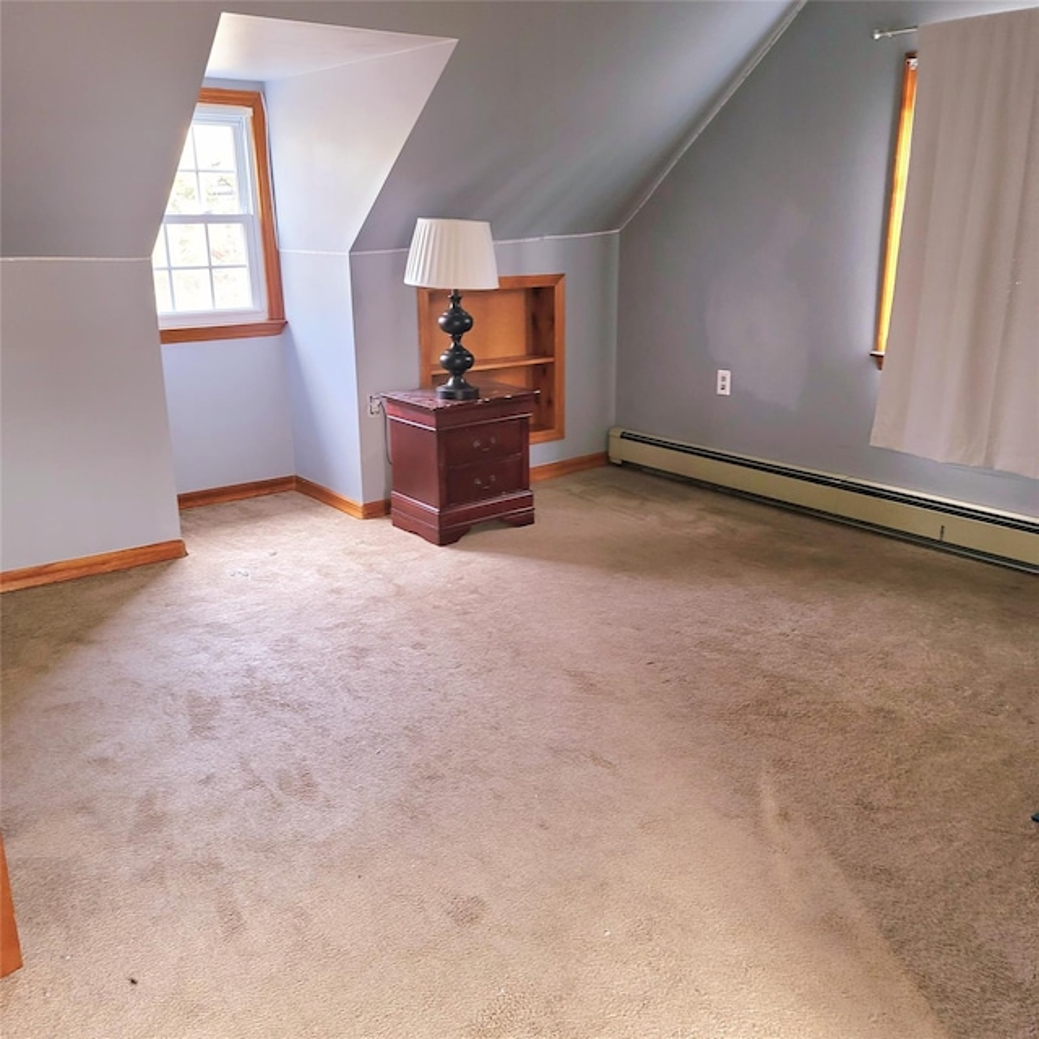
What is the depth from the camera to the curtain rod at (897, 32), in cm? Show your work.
Edge pixels: (872, 35), (916, 31)
Physical size parallel to the image plane ~ 16.1 cm
Apparent size = sqrt((916 - 872)**2 + (35 - 31)**2) = 44 px
Focal length ~ 950 px
Distance = focal length * physical size / apparent size = 950 * 16.1 / 44 = 347.6 cm
